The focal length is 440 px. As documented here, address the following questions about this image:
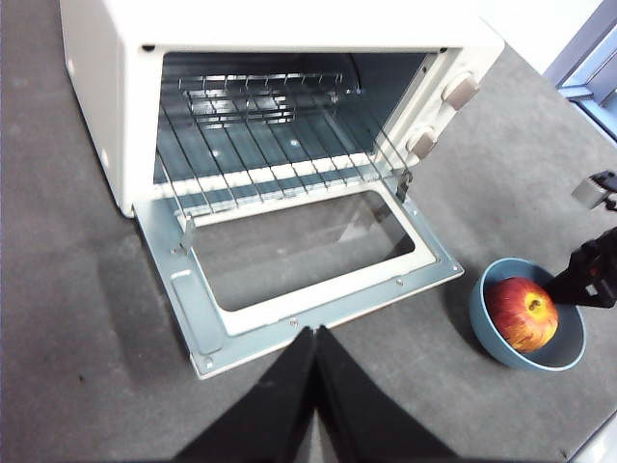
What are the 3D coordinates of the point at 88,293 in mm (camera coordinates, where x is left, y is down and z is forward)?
(189, 51, 365)

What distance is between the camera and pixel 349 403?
0.08 metres

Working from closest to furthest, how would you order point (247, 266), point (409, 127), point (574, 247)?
point (247, 266), point (409, 127), point (574, 247)

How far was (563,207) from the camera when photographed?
2.264 feet

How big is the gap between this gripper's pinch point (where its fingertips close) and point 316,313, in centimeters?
26.0

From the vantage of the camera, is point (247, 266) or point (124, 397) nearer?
point (124, 397)

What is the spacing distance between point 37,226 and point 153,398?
0.18m

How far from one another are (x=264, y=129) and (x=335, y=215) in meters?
0.14

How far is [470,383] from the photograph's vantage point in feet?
1.45

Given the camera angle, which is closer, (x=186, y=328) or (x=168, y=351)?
(x=186, y=328)

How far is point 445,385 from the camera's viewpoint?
0.43 m

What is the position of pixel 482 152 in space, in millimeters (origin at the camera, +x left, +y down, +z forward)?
(-267, -127, 704)

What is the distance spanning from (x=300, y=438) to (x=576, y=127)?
98.0 cm

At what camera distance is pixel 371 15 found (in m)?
0.36

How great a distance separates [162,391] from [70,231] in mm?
167

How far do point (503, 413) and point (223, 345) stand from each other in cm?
28.9

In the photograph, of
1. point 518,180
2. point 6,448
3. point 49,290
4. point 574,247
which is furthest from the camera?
point 518,180

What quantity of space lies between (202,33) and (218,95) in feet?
0.88

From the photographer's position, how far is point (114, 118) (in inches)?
12.51

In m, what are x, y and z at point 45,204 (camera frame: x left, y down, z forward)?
(0.244, -0.025, 0.399)

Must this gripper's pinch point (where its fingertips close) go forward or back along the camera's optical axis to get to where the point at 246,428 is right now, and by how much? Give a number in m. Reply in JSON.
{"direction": "back", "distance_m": 0.049}

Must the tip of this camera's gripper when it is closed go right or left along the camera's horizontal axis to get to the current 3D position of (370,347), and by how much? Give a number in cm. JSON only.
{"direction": "right", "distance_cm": 5.2}

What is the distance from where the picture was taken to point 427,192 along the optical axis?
1.964 feet

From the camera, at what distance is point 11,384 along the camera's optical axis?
1.014 ft

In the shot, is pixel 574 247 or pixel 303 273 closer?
pixel 303 273

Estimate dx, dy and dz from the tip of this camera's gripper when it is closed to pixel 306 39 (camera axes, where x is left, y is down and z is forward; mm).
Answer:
(8, -167, 189)

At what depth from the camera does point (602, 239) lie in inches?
17.01
